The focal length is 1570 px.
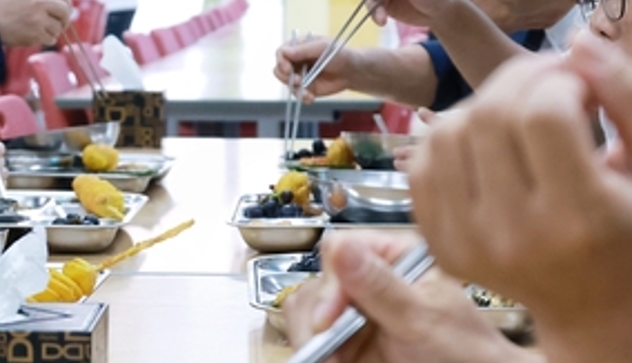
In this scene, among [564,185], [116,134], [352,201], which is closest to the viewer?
[564,185]

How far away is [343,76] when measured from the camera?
11.9ft

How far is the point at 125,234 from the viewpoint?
9.26 ft

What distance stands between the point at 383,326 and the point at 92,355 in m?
0.45

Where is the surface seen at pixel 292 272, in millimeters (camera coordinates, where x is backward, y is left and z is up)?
(-2234, 34, -129)

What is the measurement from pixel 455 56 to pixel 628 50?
3.77 feet

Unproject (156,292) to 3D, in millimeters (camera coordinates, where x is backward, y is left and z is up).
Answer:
(-2285, 232, -162)

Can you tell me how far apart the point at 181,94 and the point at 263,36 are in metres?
3.95

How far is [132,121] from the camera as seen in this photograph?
13.1ft

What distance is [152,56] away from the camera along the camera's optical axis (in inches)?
270

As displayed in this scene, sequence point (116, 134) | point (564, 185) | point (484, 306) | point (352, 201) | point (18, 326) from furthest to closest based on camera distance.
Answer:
point (116, 134)
point (352, 201)
point (484, 306)
point (18, 326)
point (564, 185)

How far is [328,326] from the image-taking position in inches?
40.8

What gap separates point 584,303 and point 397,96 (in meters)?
3.06

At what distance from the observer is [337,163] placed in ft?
11.4

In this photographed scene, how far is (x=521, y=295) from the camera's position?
75 centimetres

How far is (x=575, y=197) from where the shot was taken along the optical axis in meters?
0.71

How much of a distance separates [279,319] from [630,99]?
1.29 m

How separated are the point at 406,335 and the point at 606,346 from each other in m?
0.32

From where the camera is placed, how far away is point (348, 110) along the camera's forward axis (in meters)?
4.67

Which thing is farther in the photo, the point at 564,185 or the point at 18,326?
the point at 18,326

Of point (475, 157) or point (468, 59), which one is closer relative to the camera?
point (475, 157)

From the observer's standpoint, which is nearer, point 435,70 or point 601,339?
point 601,339

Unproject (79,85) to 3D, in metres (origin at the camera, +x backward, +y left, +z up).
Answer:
(-5.27, 0.80, 0.32)
